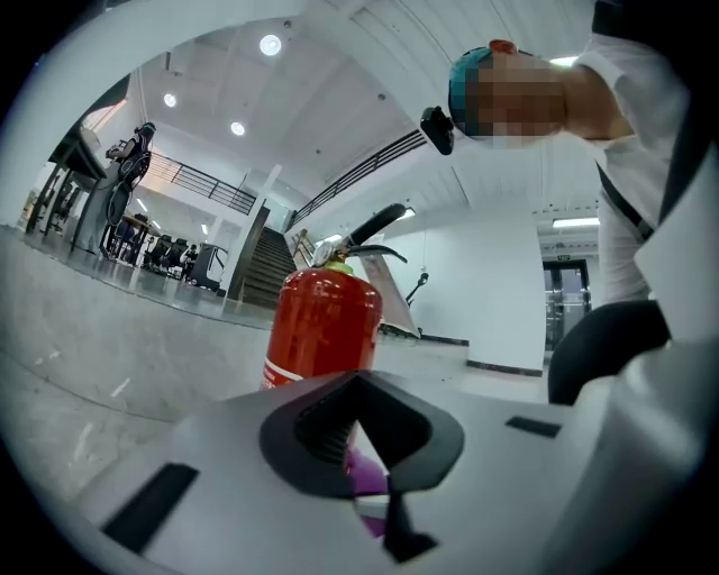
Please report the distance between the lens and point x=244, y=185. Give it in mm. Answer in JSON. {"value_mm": 5518}
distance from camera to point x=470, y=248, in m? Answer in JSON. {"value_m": 2.45}
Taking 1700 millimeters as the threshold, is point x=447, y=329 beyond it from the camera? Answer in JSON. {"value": true}
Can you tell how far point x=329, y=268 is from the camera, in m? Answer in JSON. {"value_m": 0.20}
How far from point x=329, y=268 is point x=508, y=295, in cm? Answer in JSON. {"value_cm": 274}
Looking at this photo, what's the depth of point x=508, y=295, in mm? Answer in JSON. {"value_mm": 1903}
